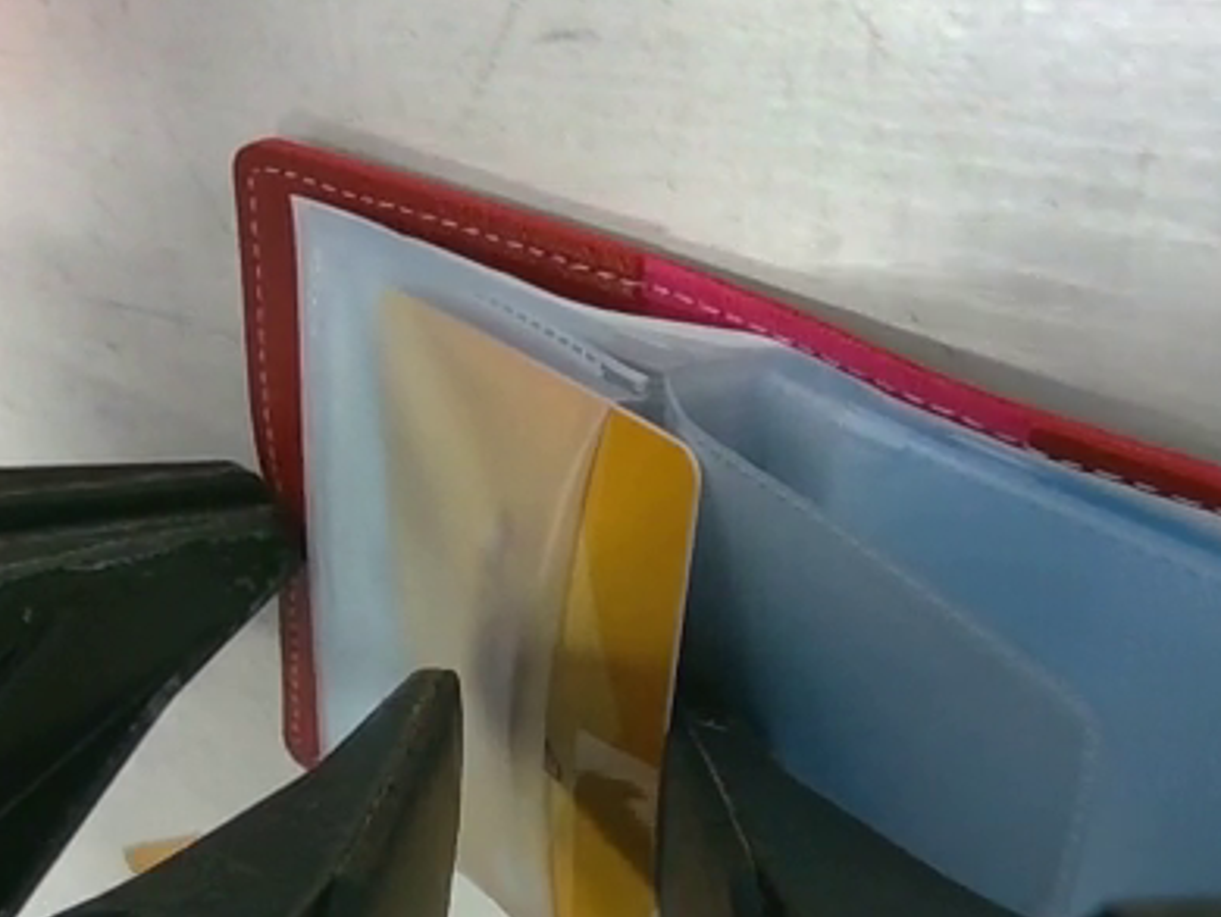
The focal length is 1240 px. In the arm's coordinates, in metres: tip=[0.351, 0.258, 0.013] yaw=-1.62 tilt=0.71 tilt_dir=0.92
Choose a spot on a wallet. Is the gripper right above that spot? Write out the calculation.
Wallet: pixel (1103, 671)
Going straight down, the gripper lands at: (557, 696)
Gap right in the image ~ 0.058 m
Gap up in the image ~ 0.024 m
Image right, in the arm's axes = (cos(yaw), sin(yaw)) = (cos(-1.62), sin(-1.62)) = (-0.049, -0.999)
Image up, in the arm's axes = (-sin(yaw), cos(yaw)) = (0.999, -0.049)
Move = gap right * image right + gap up * image up = 0.058 * (-0.049, -0.999) + 0.024 * (0.999, -0.049) = (0.021, -0.059) m
Target = tip + move = (0.351, 0.258) + (0.021, -0.059) = (0.372, 0.199) m
Length of the move = sqrt(0.021**2 + (-0.059)**2) = 0.063 m
Lined up (within 0.02 m)? 0.063 >= 0.02, so no
